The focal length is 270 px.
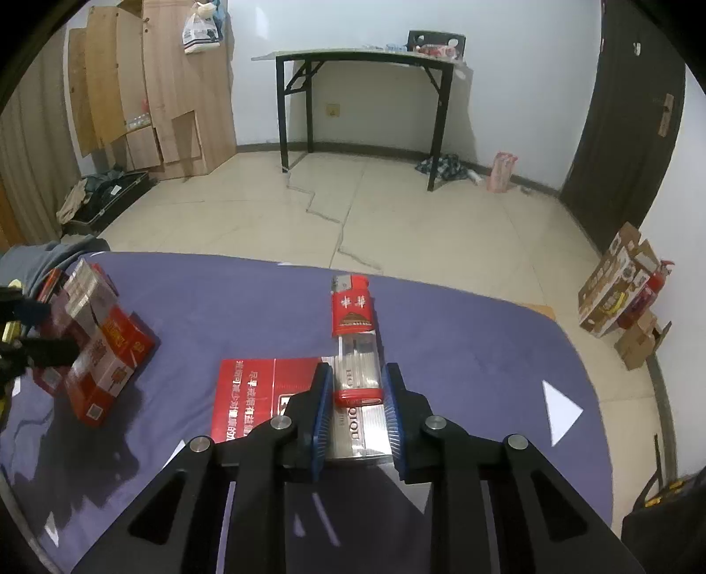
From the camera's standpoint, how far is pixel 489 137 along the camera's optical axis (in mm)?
1584

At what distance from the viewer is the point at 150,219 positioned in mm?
1292

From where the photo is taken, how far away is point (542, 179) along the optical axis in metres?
1.681

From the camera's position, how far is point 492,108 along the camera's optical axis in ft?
4.651

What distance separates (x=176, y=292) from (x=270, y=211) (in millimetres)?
1202

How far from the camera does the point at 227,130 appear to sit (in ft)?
5.594

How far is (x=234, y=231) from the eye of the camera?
121.0 cm

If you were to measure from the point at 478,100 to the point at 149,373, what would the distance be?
212.9cm

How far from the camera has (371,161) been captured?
69.17 inches

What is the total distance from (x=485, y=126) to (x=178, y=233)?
6.794 ft

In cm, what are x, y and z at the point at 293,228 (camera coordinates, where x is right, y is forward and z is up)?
(-26.7, 122.5, 30.6)

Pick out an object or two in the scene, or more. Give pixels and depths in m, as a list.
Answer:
- red lighter [353,318]: 0.135 m

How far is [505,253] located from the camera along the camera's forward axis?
46.66 inches

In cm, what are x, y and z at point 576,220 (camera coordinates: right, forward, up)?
(168.5, 151.0, 56.1)

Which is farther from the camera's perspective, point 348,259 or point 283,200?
point 283,200

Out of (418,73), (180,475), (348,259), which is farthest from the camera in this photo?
(418,73)

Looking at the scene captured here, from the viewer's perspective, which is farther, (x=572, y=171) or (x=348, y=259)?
(x=572, y=171)

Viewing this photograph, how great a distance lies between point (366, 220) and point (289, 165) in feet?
2.706
